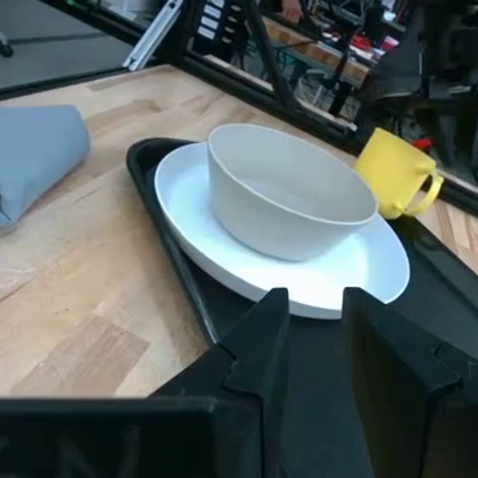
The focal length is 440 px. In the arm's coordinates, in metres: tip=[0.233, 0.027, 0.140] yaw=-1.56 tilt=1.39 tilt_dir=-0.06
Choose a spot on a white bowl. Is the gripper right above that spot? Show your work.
White bowl: pixel (287, 193)
Where the gripper would land: below the picture
Gap right in the picture ≈ 0.042 m
Gap up in the picture ≈ 0.349 m
Picture right, in the arm's axes = (cos(yaw), sin(yaw)) = (cos(-1.56), sin(-1.56)) = (0.011, -1.000)
Picture up, in the arm's axes = (-sin(yaw), cos(yaw)) = (1.000, 0.011)
Move = gap right · picture right + gap up · picture up = 0.042 · (0.011, -1.000) + 0.349 · (1.000, 0.011) = (0.349, -0.038) m
Goal = tip + move = (0.233, 0.027) + (0.349, -0.038) = (0.582, -0.011) m
Length of the move = √(0.349² + (-0.038)²) = 0.351 m
Lined up (within 0.02 m)? 0.351 ≥ 0.02, so no
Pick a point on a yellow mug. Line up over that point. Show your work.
Yellow mug: pixel (396, 173)
Where the gripper would land: below the picture
Gap right in the picture ≈ 0.162 m
Gap up in the picture ≈ 0.396 m
Picture right, in the arm's axes = (cos(yaw), sin(yaw)) = (cos(-1.56), sin(-1.56)) = (0.011, -1.000)
Picture up, in the arm's axes = (-sin(yaw), cos(yaw)) = (1.000, 0.011)
Move = gap right · picture right + gap up · picture up = 0.162 · (0.011, -1.000) + 0.396 · (1.000, 0.011) = (0.398, -0.158) m
Goal = tip + move = (0.233, 0.027) + (0.398, -0.158) = (0.631, -0.131) m
Length of the move = √(0.398² + (-0.158)²) = 0.428 m
Lined up before the move (within 0.02 m)? 0.428 ≥ 0.02, so no
